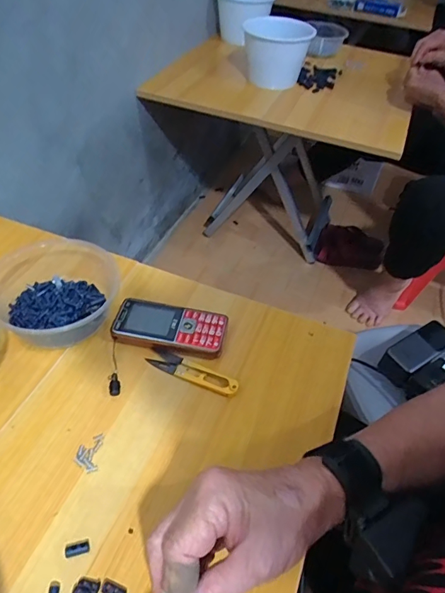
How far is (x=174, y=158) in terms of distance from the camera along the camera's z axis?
52.30 inches

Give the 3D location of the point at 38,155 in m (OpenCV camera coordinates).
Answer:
(-0.332, -0.254, 0.778)

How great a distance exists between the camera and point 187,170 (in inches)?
56.83

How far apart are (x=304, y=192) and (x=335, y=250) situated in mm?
277

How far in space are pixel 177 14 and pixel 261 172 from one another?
0.438 meters

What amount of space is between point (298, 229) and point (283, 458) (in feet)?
3.285

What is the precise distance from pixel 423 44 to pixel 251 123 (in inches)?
14.73

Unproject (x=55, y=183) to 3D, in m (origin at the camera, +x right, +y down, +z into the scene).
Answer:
(-0.324, -0.219, 0.837)

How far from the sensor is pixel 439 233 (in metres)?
0.956

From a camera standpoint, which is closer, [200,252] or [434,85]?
[434,85]

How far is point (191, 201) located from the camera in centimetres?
154.8

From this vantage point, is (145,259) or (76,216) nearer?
(76,216)

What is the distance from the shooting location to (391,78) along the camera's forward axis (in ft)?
3.820

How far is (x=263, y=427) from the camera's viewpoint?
0.433 metres

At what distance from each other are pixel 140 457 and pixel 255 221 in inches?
47.75

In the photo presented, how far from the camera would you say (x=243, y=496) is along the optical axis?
27.9 centimetres

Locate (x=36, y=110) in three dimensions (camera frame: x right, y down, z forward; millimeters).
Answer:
(-320, -320, 741)

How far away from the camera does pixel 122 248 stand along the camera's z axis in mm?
1158

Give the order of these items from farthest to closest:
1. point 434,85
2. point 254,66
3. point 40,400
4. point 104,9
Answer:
point 254,66, point 434,85, point 104,9, point 40,400

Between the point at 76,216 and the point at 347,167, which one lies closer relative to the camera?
the point at 76,216

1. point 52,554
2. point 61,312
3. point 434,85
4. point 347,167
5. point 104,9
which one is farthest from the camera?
point 347,167

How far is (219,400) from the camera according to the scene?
44.9 centimetres

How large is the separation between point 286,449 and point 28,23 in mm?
721
